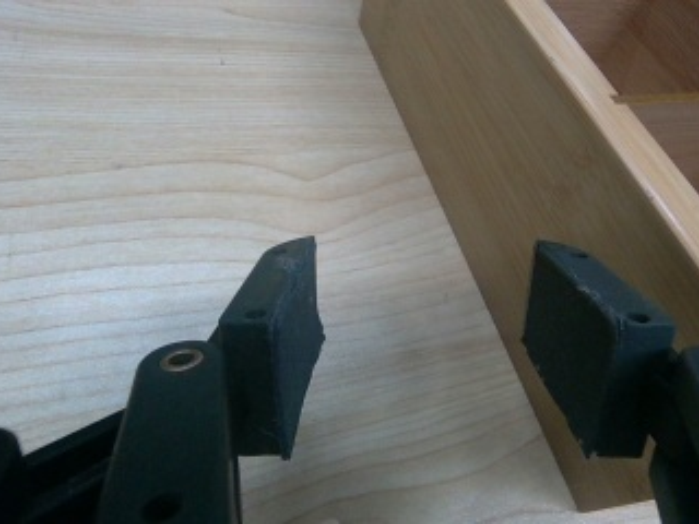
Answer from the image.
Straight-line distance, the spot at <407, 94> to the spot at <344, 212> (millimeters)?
61 millimeters
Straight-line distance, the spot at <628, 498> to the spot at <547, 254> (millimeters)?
54 millimeters
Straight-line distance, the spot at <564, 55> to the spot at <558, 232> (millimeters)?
44 millimeters
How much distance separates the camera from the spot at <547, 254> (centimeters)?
8.9 centimeters
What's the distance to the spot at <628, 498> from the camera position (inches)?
3.6 inches
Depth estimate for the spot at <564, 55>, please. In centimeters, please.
11.3 centimeters
